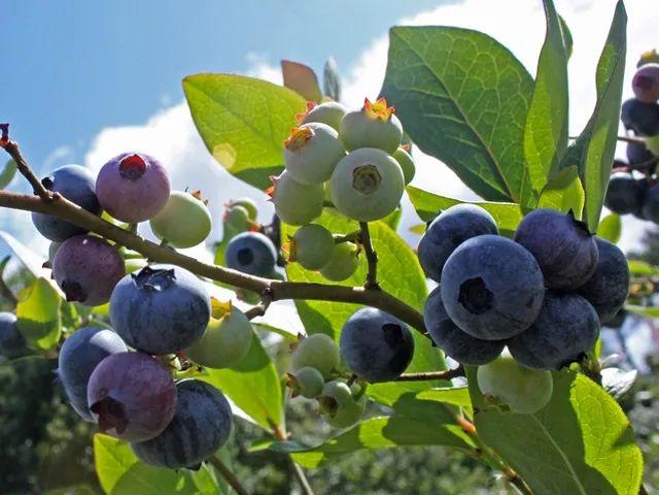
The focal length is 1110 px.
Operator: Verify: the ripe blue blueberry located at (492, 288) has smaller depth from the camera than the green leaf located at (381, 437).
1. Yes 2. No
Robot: 1
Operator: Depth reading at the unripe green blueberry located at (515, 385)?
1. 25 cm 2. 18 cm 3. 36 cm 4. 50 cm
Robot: 2
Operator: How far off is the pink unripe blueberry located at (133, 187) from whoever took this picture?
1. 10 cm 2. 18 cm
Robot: 2
